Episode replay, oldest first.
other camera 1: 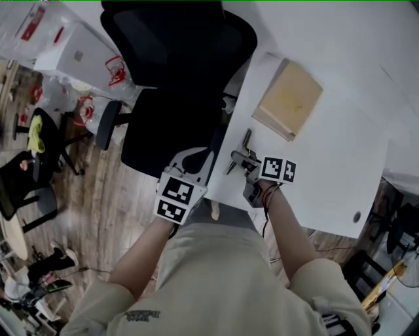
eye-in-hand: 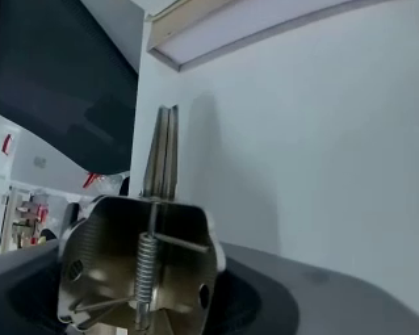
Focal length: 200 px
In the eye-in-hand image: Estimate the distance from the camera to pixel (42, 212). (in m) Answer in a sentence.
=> It's about 1.282 m away.
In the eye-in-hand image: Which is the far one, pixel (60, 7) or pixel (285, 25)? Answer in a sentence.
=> It would be pixel (60, 7).
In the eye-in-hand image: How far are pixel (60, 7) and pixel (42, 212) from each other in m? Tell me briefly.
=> 1.742 m
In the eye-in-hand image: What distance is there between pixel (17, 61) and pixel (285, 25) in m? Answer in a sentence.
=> That's roughly 0.472 m.
